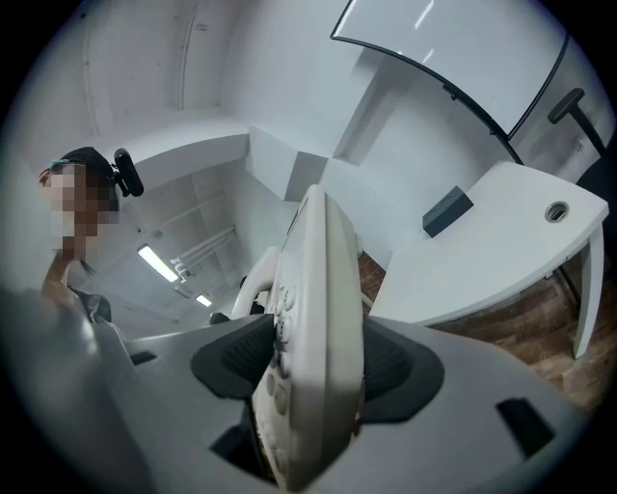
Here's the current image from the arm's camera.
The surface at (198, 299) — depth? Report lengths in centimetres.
Roughly 332.2 cm.
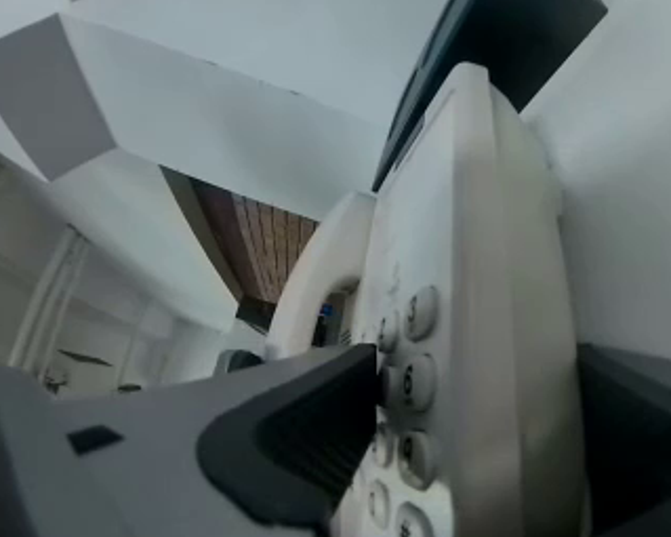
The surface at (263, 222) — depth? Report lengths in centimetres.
Roughly 141.9 cm.
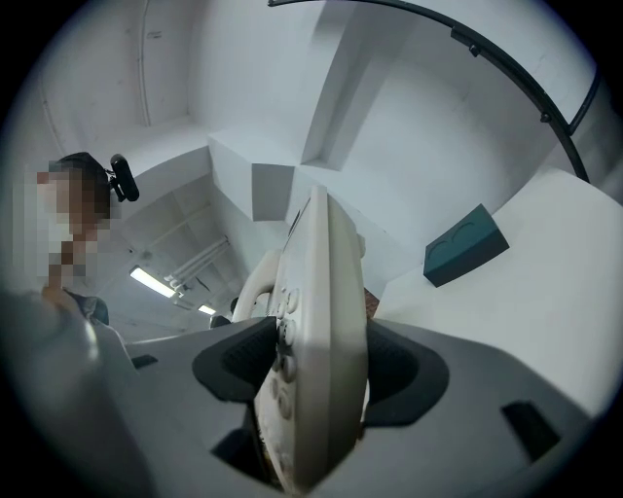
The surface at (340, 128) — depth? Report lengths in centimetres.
Roughly 42.9 cm.
